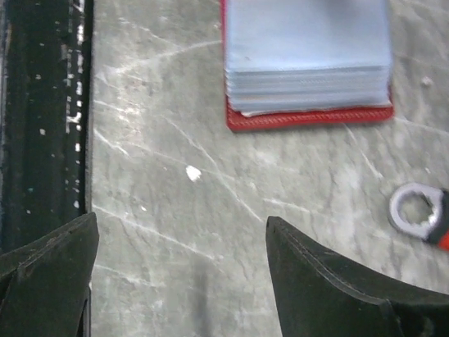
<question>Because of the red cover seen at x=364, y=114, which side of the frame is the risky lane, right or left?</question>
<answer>right</answer>
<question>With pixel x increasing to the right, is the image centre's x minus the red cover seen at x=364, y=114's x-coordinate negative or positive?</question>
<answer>negative</answer>
